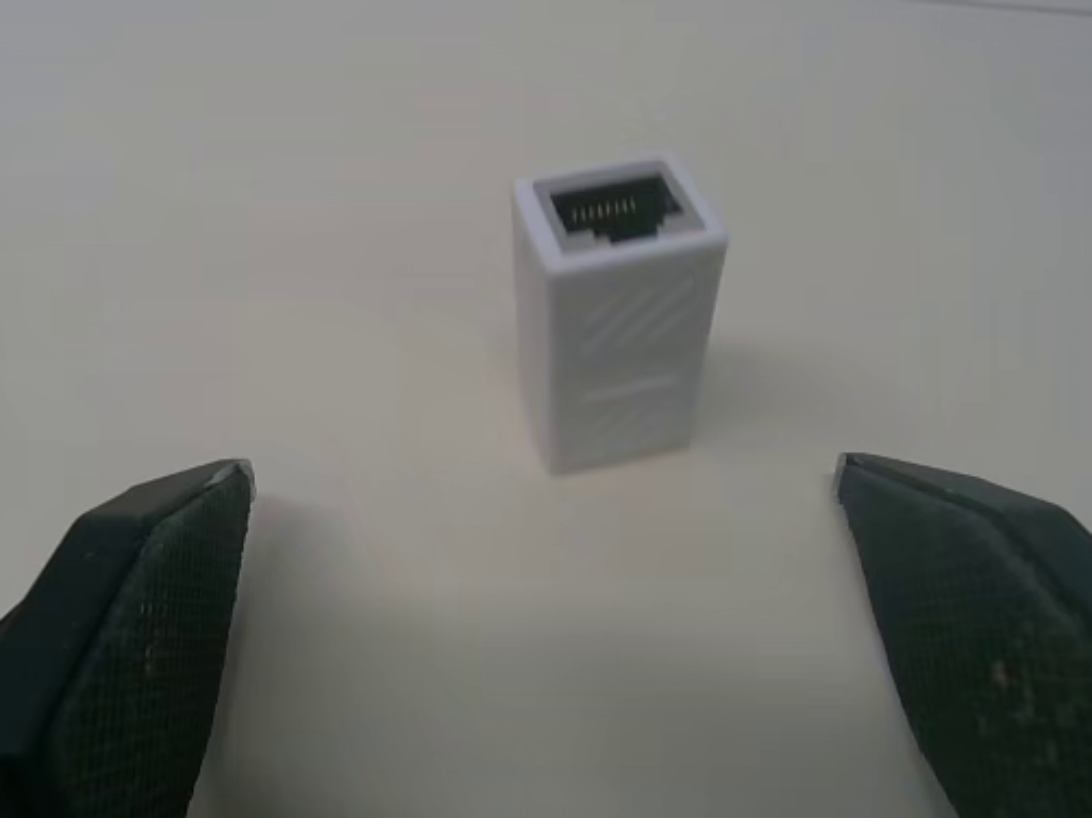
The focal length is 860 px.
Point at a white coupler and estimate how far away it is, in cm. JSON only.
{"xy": [625, 307], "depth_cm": 10.0}
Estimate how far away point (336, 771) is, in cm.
9.5
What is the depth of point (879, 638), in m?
0.101
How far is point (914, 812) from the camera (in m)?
0.089
